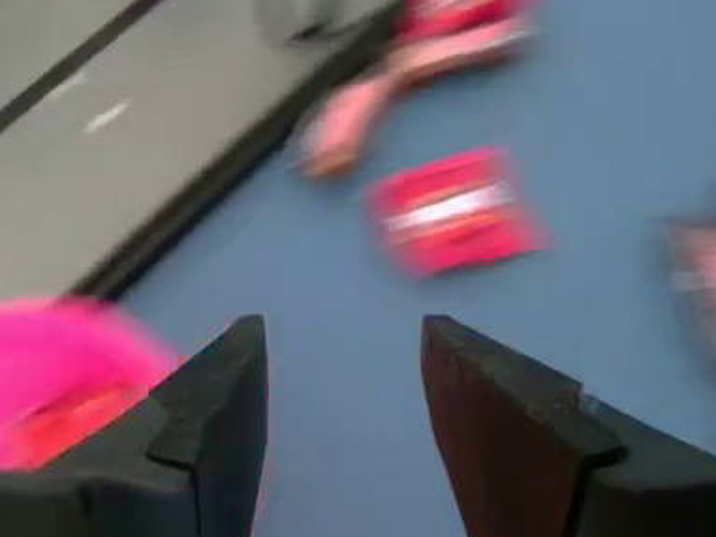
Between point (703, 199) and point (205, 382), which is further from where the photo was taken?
point (703, 199)

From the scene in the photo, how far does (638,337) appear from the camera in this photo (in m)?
0.348

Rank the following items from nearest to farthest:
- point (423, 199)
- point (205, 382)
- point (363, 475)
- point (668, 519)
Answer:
point (668, 519), point (205, 382), point (363, 475), point (423, 199)

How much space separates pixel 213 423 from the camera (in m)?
0.067

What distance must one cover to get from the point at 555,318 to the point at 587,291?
2.5cm

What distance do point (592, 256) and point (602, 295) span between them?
24 millimetres

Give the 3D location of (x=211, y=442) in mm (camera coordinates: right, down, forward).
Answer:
(-16, 19, 65)

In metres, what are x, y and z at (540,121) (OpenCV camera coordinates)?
(0.117, -0.096, 0.408)

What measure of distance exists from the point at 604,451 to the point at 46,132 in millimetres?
1518

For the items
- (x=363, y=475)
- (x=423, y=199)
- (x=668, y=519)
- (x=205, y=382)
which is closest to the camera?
(x=668, y=519)

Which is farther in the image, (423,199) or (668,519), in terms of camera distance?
(423,199)

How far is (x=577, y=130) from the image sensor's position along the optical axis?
404 millimetres

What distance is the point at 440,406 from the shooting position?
9.7 centimetres

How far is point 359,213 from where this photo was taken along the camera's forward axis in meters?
0.386

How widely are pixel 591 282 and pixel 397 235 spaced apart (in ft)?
0.367

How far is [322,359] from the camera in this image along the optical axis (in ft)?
1.143

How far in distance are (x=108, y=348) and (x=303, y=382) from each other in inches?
4.67

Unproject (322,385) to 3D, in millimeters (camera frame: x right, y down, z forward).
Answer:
(-21, 65, 342)

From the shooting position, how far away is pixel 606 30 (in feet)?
1.429

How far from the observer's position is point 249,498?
8.8 cm

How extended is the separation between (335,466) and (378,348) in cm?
6.9

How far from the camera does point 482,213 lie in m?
0.375

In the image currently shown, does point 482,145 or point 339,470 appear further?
point 482,145
